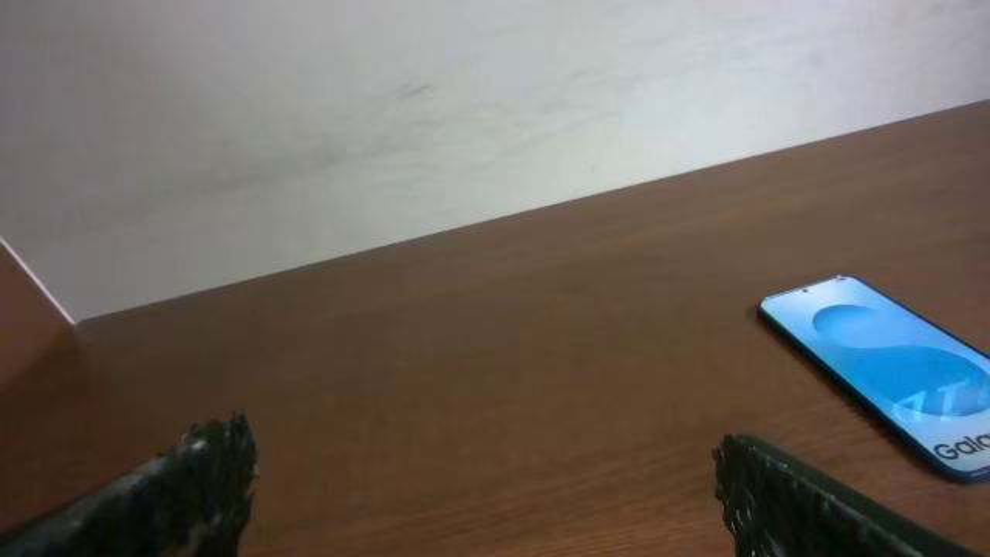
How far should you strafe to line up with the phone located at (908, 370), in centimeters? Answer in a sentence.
For the fingers to line up with the phone located at (908, 370), the hand should shift 23.8 centimeters right.

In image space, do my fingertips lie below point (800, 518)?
No.

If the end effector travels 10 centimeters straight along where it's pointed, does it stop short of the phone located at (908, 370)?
Yes.

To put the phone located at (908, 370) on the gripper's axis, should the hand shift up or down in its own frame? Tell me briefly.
Move the gripper down.

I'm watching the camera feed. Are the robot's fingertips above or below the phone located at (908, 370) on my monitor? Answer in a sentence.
The robot's fingertips appear below the phone located at (908, 370) in the image.

